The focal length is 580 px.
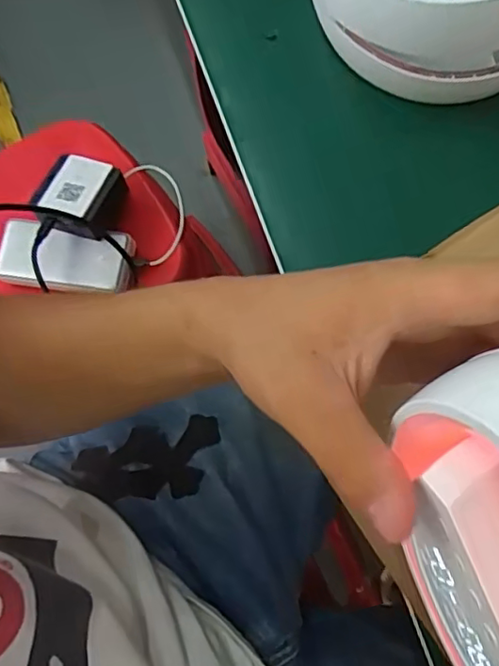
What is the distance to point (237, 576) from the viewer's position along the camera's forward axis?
405mm

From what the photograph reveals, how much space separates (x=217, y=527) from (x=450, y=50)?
0.33m

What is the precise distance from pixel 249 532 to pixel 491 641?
0.28m

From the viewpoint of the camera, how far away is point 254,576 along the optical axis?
408 millimetres

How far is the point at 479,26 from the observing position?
28.3 cm

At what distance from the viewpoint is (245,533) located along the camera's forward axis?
1.380 feet

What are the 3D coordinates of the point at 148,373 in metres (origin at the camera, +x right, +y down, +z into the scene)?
(-0.042, 0.022, 0.277)

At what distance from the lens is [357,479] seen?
0.17 meters

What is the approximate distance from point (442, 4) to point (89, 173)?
0.47m

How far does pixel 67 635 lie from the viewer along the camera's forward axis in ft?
0.96

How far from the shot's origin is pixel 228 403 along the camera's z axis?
44.2 centimetres

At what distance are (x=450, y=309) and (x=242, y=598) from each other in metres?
0.31

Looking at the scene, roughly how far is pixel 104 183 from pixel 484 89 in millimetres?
434

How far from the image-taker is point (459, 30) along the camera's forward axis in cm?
28.6

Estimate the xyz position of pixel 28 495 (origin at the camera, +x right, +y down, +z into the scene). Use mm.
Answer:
(-109, 88, 320)

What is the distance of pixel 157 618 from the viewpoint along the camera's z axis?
14.05 inches

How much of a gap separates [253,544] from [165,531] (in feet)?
0.21

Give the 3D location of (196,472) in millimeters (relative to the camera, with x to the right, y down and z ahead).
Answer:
(-33, 106, 429)
